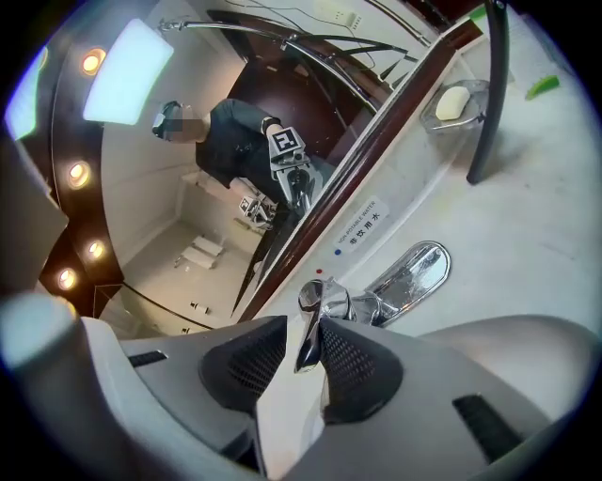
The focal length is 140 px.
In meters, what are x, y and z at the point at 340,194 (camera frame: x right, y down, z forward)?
(0.049, -0.064, 0.176)

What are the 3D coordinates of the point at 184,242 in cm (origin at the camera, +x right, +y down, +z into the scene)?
(-138.9, -1.1, 137.1)

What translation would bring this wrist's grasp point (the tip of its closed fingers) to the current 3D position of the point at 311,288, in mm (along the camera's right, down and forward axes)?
(16, -5, 38)

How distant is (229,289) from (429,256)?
1615 mm

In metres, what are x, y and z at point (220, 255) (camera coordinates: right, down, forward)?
(-1.005, 0.138, 1.568)

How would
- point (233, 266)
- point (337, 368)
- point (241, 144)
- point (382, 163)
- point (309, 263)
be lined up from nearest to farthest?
point (337, 368) < point (382, 163) < point (309, 263) < point (241, 144) < point (233, 266)

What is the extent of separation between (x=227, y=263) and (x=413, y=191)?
1.777 metres

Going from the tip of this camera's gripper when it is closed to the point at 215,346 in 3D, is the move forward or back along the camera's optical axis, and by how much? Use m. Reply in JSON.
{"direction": "back", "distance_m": 0.053}

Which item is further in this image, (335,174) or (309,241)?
(309,241)

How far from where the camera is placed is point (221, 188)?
1.634 metres

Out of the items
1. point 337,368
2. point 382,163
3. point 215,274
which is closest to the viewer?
point 337,368

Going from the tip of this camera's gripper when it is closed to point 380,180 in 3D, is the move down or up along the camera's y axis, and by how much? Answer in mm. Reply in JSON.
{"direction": "up", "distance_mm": 138}

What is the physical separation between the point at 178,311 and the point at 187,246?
765 mm

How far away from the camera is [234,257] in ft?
5.511

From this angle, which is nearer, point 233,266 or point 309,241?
point 309,241

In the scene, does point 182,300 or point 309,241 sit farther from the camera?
point 182,300

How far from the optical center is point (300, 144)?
1.012ft

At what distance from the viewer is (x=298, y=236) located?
218 mm

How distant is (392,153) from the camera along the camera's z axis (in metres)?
0.144

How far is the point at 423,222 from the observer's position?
163 millimetres

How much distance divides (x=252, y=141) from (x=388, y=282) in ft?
2.775

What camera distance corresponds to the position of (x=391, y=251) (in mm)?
196

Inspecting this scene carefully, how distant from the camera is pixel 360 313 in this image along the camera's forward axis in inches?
5.93

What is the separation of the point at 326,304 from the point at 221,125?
0.938 meters

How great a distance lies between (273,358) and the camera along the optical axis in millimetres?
83

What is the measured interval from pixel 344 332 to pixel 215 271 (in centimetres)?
166.8

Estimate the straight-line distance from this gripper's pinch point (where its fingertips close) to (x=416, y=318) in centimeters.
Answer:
14.3
